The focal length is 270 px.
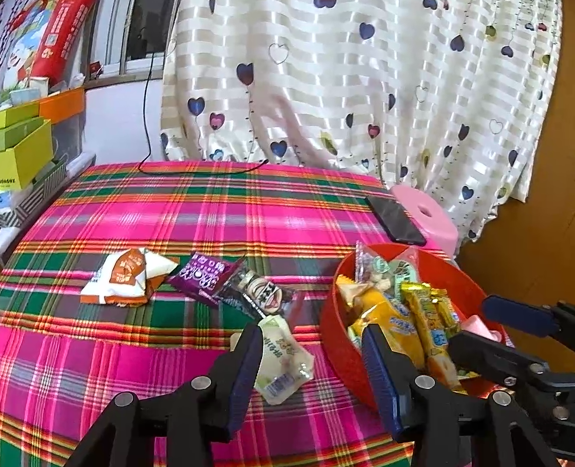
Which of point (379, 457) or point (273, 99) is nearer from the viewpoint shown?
point (379, 457)

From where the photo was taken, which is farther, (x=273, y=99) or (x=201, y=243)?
(x=273, y=99)

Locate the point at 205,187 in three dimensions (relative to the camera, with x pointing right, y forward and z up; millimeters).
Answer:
(-158, 499, 91)

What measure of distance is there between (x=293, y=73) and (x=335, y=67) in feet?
0.399

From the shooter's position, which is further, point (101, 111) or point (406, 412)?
point (101, 111)

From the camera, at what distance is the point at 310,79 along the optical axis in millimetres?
600

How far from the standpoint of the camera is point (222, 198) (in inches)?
18.52

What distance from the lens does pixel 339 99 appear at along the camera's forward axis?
0.644 m

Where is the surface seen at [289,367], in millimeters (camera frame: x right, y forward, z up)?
(1, 208, -113)

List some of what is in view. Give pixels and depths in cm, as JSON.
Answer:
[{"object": "pale green snack packet", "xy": [283, 363], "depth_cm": 21.0}]

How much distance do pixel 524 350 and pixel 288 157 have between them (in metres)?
1.084

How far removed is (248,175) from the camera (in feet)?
1.873

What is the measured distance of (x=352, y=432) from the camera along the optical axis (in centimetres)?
17.6

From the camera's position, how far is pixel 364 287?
0.242 metres

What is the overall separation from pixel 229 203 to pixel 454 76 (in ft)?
2.432

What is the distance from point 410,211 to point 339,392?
589 millimetres

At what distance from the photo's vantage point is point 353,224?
0.467m

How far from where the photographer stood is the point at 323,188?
575 mm
